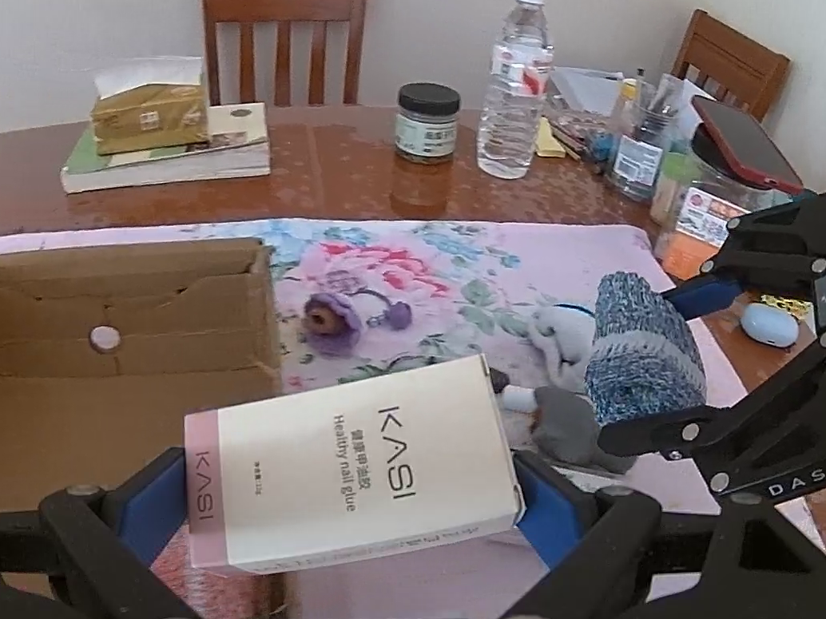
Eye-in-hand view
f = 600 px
<question>An arrow drawn on the photo from the dark-lidded jar seen at [427, 106] to the white plush seen at [560, 333] points which way horizontally, left or right?</question>
<answer>Right</answer>
<question>Suppose the white plush seen at [560, 333] and the dark-lidded jar seen at [427, 106] swapped spots. In the image, which side of the dark-lidded jar seen at [427, 106] would the white plush seen at [560, 333] then be on: left or right?</question>
<answer>Left</answer>
<question>Would the dark-lidded jar seen at [427, 106] need a longer hook than the white plush seen at [560, 333] to pull it in to the camera?</question>
<answer>Yes</answer>
<question>With +z pointing forward from the camera, does the white plush seen at [560, 333] have the lesser z coordinate compared with the dark-lidded jar seen at [427, 106]?</question>
<answer>Yes</answer>
